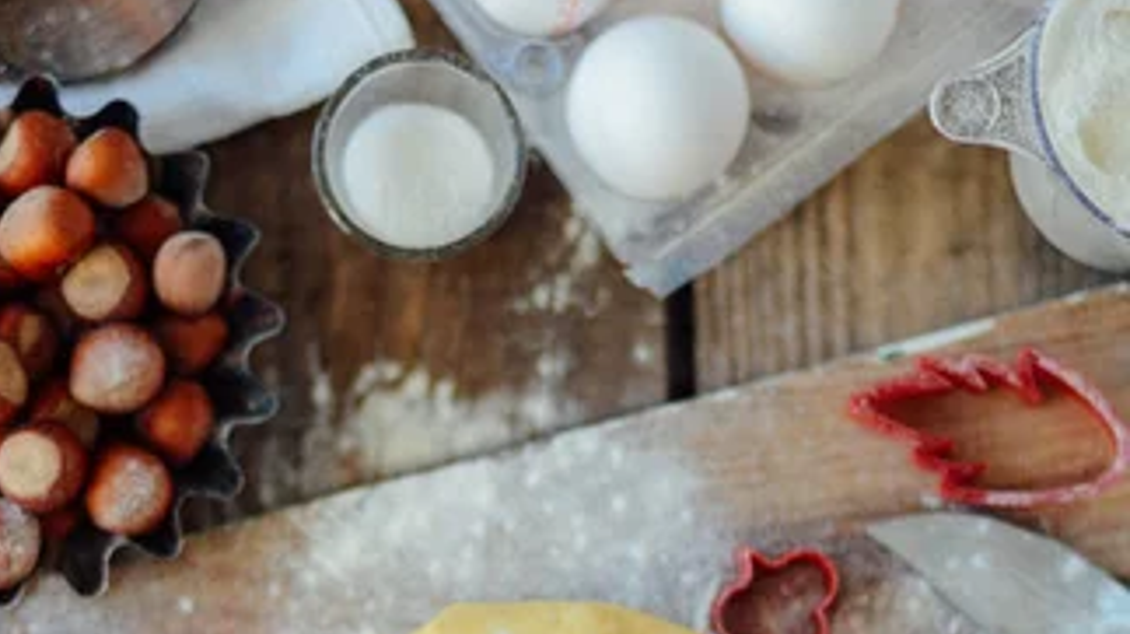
Is the small glass jar @ (x=421, y=155)'s width under 70 millimetres? Reply YES or NO. -> YES
distance camera the bowl of hazelnuts @ (x=19, y=341) -> 796 millimetres
Estimate how far from the lens the small glass jar @ (x=421, y=155) is. -> 840 millimetres
